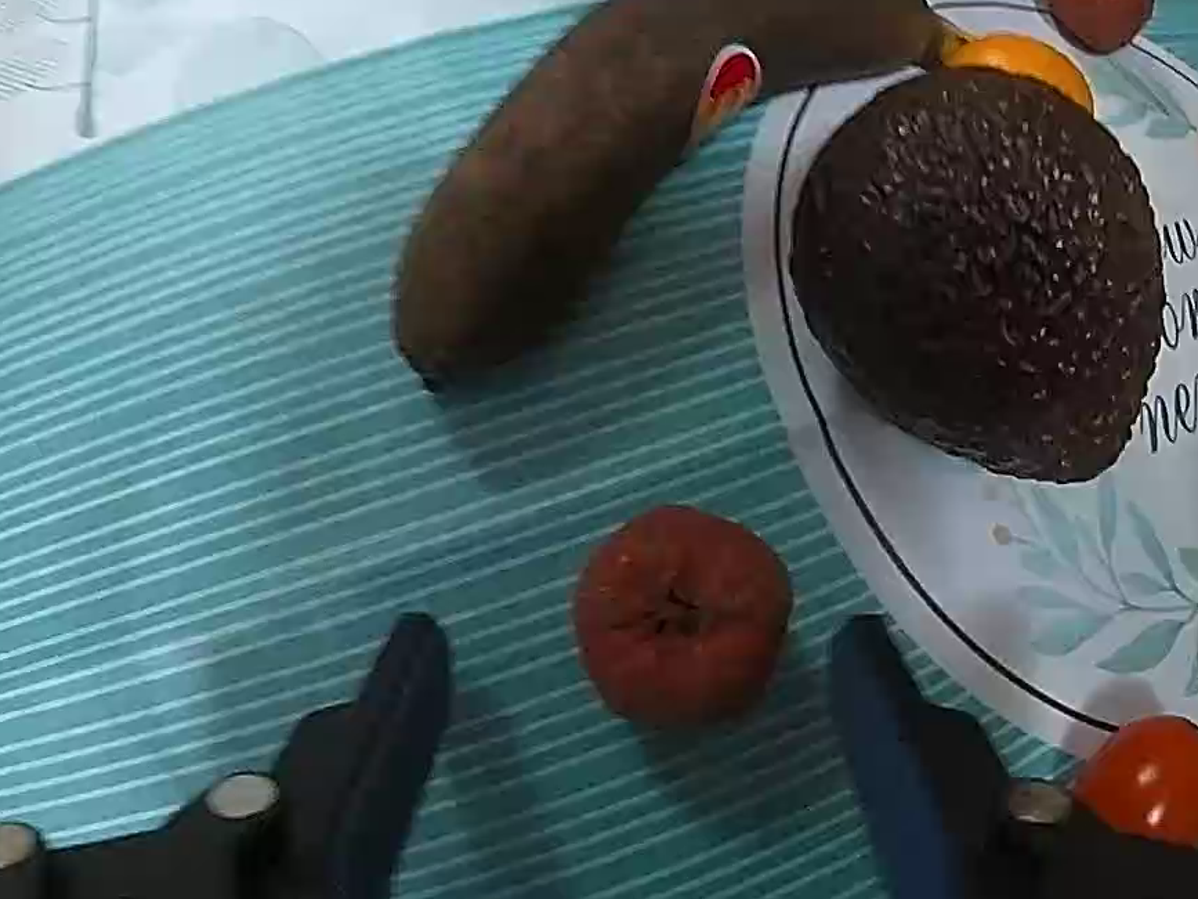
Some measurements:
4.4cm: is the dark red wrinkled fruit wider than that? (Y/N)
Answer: N
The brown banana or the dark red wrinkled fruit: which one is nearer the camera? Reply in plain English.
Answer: The closer one is the dark red wrinkled fruit.
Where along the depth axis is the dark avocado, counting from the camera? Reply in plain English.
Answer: Depth: 10.6cm.
